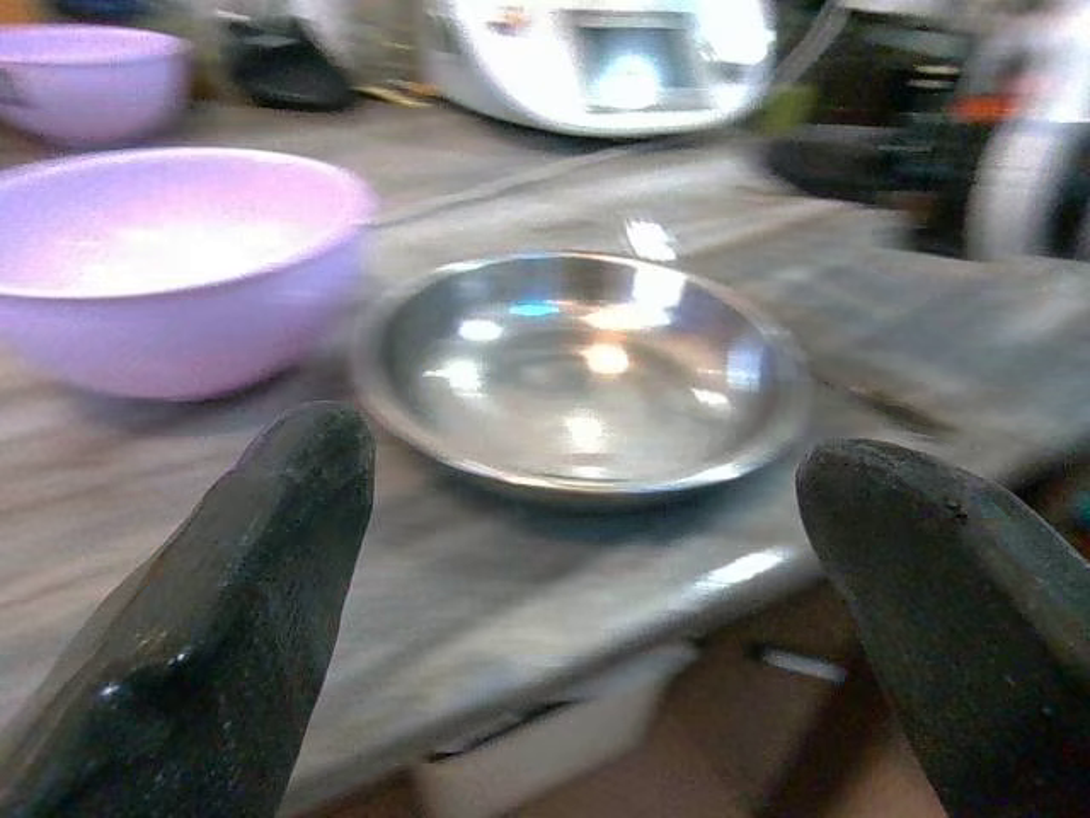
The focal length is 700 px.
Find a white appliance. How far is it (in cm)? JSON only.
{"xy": [615, 69], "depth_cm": 53.1}
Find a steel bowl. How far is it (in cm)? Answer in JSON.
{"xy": [588, 379], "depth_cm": 26.5}
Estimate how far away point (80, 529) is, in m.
0.195
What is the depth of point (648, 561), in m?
0.199
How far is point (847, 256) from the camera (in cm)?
39.0
